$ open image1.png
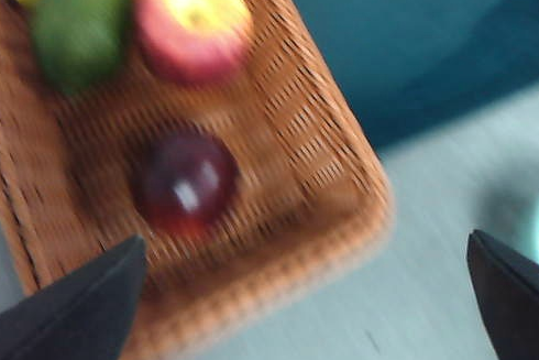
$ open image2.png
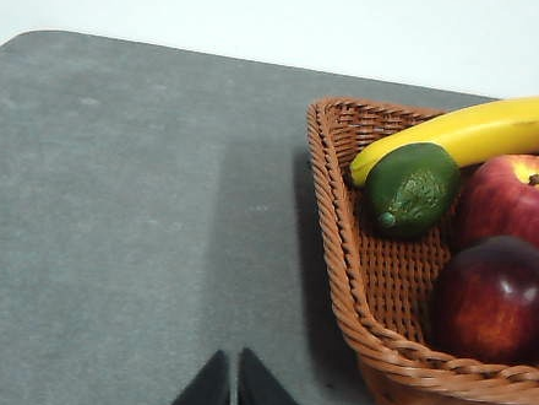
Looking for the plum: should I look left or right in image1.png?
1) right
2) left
2) left
